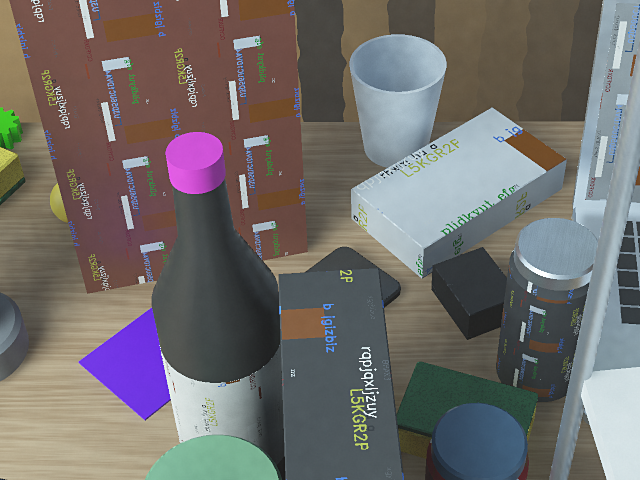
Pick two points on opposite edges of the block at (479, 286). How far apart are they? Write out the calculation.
Physical size ≈ 5.3 cm
Endpoints: (446, 310), (501, 271)
Size in the image = √((501 - 446)² + (310 - 271)²) = 67 px
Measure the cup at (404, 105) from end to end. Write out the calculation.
Physical size ≈ 10.4 cm
Endpoints: (392, 35), (413, 152)
Size in the image = √((413 - 392)² + (152 - 35)²) = 119 px
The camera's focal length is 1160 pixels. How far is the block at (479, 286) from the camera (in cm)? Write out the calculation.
Distance = focal length · physical size / size in the image = 1160 · 5.3 / 67 = 91.8 cm
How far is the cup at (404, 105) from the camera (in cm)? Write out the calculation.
Distance = focal length · physical size / size in the image = 1160 · 10.4 / 119 = 101.4 cm
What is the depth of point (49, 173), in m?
1.045
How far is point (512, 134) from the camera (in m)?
1.008
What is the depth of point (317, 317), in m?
0.632
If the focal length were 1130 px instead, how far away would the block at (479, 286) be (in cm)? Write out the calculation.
Distance = focal length · physical size / size in the image = 1130 · 5.3 / 67 = 89.4 cm
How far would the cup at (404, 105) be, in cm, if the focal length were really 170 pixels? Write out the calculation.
Distance = focal length · physical size / size in the image = 170 · 10.4 / 119 = 14.9 cm
